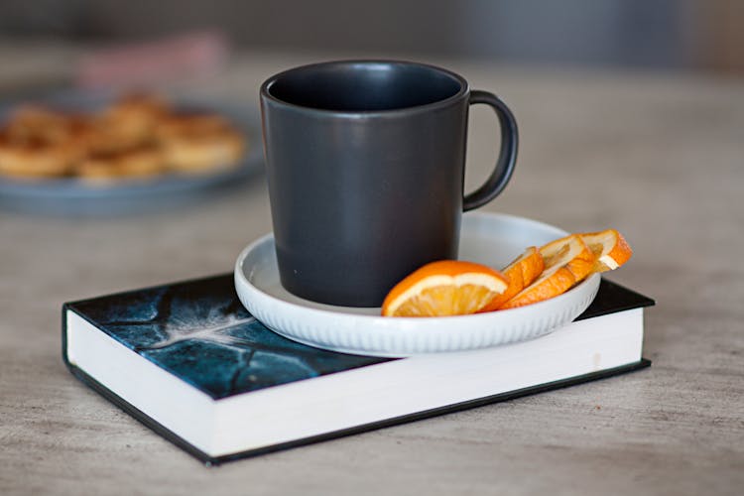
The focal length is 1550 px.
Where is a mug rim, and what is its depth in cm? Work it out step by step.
Position in the image: (365, 112)
Edge pixels: (260, 90), (468, 88)
Size in pixels = √((468 − 260)² + (90 − 88)²) = 208 px
Physical size ≈ 8.5 cm
Distance = focal length × physical size / size in pixels = 1550 × 8.5 / 208 = 63.3 cm
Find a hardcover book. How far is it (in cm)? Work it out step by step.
Position in the image: (309, 385)
Edge pixels: (70, 369), (646, 365)
Size in pixels = √((646 − 70)² + (369 − 365)²) = 576 px
Physical size ≈ 22.9 cm
Distance = focal length × physical size / size in pixels = 1550 × 22.9 / 576 = 61.6 cm
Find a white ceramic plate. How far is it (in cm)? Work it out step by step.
Position in the image: (414, 332)
Edge pixels: (250, 311), (598, 288)
Size in pixels = √((598 − 250)² + (311 − 288)²) = 349 px
Physical size ≈ 13.6 cm
Distance = focal length × physical size / size in pixels = 1550 × 13.6 / 349 = 60.4 cm
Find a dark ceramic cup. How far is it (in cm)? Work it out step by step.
Position in the image: (370, 174)
Edge pixels: (297, 295), (434, 66)
Size in pixels = √((434 − 297)² + (295 − 66)²) = 267 px
Physical size ≈ 10.7 cm
Distance = focal length × physical size / size in pixels = 1550 × 10.7 / 267 = 62.1 cm
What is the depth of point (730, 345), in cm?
70.6
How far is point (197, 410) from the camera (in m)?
0.586
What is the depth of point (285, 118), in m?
0.614
